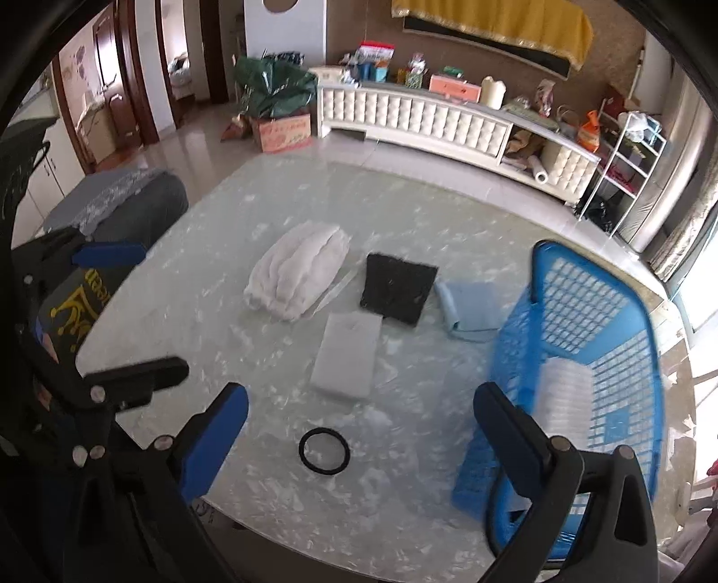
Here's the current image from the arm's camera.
(1) Is the camera more than 100 millimetres away from the blue basket at <597, 341>?
Solution: Yes.
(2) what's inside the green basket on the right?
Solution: the basket is blue, not green; it holds something clear or whitish
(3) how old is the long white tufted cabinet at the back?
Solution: can't tell its age from a photo
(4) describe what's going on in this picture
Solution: a gripper is reaching over a pale marbled table with a few flat items, a white bundle of cloth, a black ring and a plastic basket on it. behind the table is a room with a long white tufted cabinet covered in odds and ends, a metal shelf and a doorway off to the left.
(5) quick q: the white sponge at <348, 359> farther from cam than the pale marbled table at <189, 287>?
Solution: No.
(6) How much distance separates the camera from the surface at <549, 146>? [mm] Roughly is fine.
Solution: 1136
(7) Find how much deeper the blue cloth at <469, 312> is than the surface at <349, 533> in this image. [mm] Roughly is fine.
Solution: 128
